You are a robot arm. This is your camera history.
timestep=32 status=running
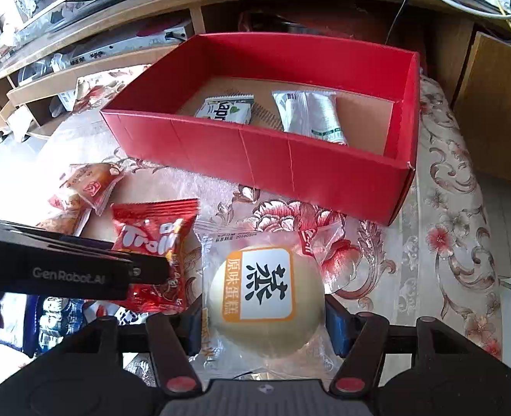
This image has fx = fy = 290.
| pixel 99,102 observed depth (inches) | 16.2 |
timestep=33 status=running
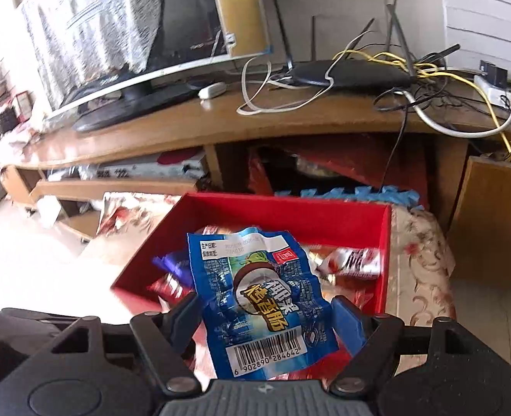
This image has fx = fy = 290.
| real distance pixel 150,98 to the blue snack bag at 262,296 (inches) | 28.7 |
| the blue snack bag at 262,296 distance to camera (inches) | 5.3 |
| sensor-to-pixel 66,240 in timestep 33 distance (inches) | 42.4 |
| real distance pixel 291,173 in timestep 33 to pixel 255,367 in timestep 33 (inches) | 17.8 |
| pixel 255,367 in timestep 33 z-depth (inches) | 4.7 |
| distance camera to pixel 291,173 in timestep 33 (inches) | 21.4 |
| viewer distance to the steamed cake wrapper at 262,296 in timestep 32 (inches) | 4.3 |
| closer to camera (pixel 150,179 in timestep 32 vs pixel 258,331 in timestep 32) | pixel 258,331 in timestep 32 |
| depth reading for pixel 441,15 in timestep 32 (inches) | 13.1 |
